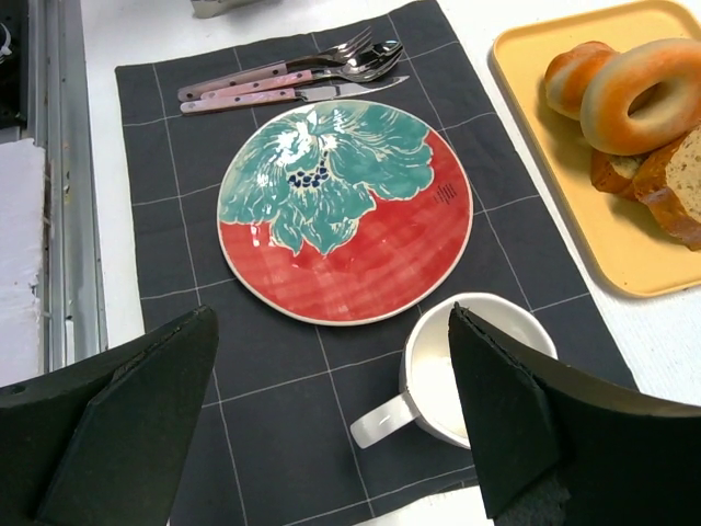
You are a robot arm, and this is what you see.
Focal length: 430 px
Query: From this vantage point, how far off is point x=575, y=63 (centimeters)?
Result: Looks like 37.7 centimetres.
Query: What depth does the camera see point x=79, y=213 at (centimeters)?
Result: The depth is 40.5 centimetres.
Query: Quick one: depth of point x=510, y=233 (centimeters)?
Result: Roughly 37.7 centimetres.
